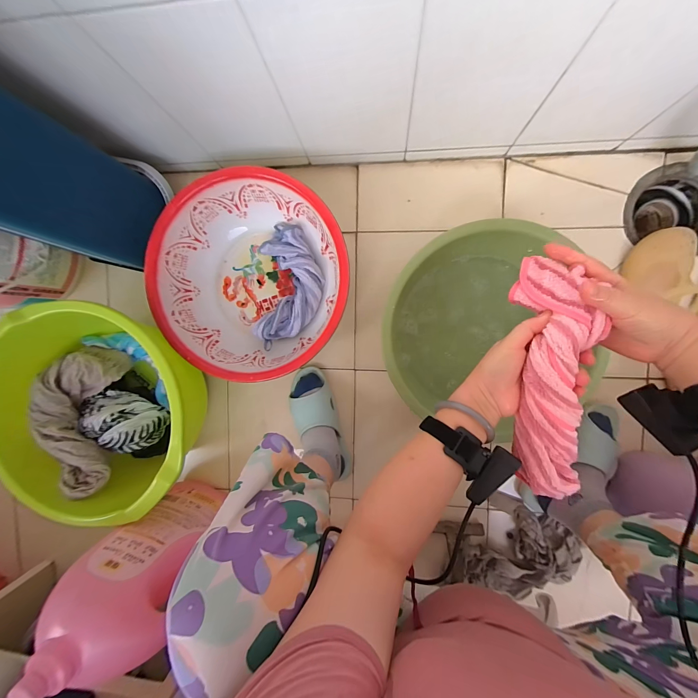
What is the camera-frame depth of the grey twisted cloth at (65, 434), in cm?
60.3
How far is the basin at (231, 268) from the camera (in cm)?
59.9
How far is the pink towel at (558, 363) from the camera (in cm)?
33.0
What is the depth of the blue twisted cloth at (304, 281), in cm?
61.7
